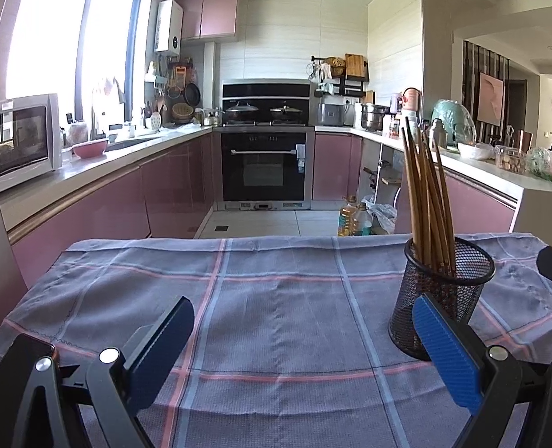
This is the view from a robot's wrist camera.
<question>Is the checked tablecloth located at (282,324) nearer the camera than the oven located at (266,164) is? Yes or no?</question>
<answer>yes</answer>
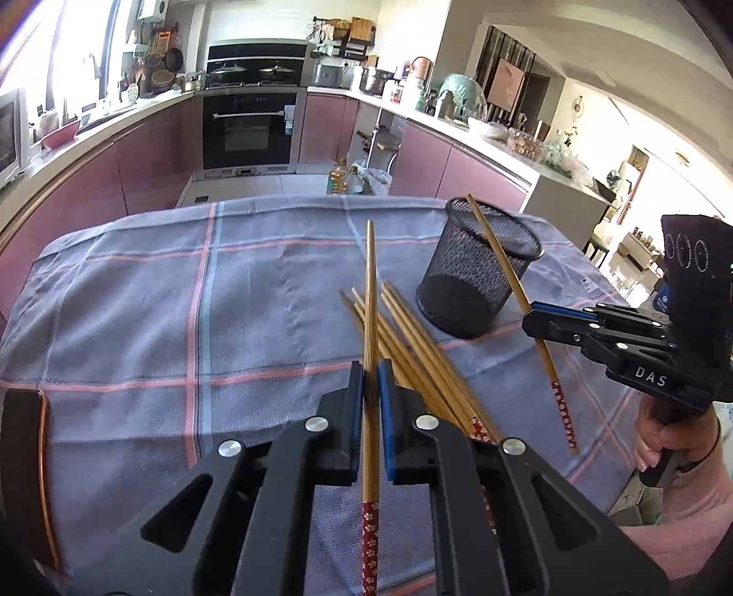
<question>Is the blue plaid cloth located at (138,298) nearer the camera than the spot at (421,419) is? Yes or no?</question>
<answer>no</answer>
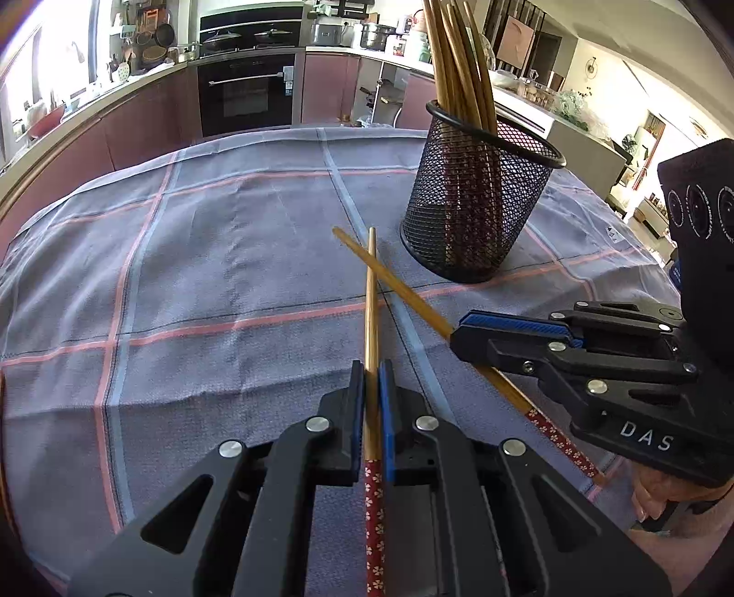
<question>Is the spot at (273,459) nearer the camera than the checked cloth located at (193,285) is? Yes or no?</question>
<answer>yes</answer>
